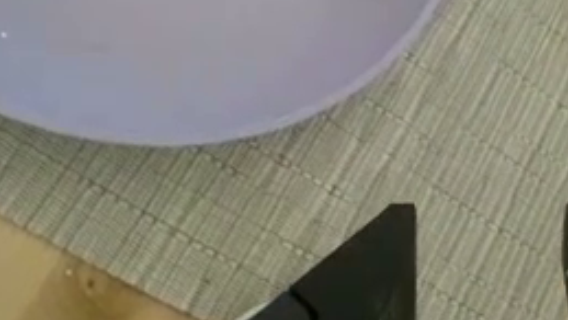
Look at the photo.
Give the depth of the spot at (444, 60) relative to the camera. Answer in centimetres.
Roughly 24.2 cm.
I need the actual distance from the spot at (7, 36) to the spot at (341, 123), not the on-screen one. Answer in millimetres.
I'd say 99 mm.
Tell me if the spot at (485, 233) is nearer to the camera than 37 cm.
yes
